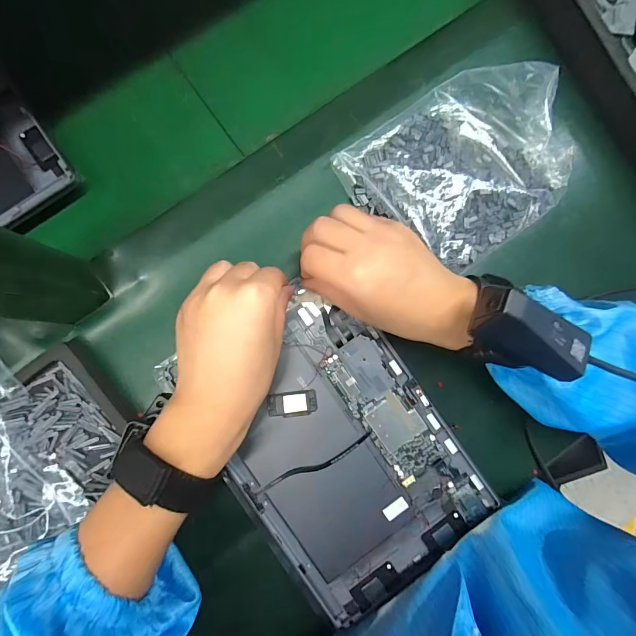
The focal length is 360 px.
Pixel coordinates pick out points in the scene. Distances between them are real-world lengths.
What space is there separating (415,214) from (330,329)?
13.1 centimetres

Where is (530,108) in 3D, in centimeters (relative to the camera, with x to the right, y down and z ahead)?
(18.8, -18.5, 31.9)

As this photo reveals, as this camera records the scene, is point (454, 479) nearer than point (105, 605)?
No

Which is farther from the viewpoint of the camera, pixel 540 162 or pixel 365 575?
pixel 540 162

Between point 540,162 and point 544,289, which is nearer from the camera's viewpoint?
point 544,289

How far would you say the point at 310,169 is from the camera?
331 mm

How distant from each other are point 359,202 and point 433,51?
0.548ft

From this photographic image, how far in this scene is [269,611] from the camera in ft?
1.049

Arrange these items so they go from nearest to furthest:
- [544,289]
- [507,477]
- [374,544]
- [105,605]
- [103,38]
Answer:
[105,605] → [544,289] → [374,544] → [507,477] → [103,38]

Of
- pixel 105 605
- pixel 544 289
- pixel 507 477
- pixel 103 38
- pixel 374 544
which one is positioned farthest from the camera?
pixel 103 38

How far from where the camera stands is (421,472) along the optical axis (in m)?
0.300

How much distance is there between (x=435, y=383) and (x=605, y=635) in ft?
0.593

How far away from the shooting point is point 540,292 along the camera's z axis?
26.6cm

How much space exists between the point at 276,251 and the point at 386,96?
0.583ft

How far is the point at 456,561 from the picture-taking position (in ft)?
0.867

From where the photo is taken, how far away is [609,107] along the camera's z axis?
341 mm

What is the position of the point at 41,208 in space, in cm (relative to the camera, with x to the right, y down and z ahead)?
(-23.0, -9.1, 30.1)

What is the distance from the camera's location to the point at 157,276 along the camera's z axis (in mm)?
315

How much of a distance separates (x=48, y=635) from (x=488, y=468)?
0.332 meters

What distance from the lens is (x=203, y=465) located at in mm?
205

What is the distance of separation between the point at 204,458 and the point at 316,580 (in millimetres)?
169

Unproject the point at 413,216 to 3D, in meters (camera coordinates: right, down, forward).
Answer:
(0.087, -0.092, 0.327)

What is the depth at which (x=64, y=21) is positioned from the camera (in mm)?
349
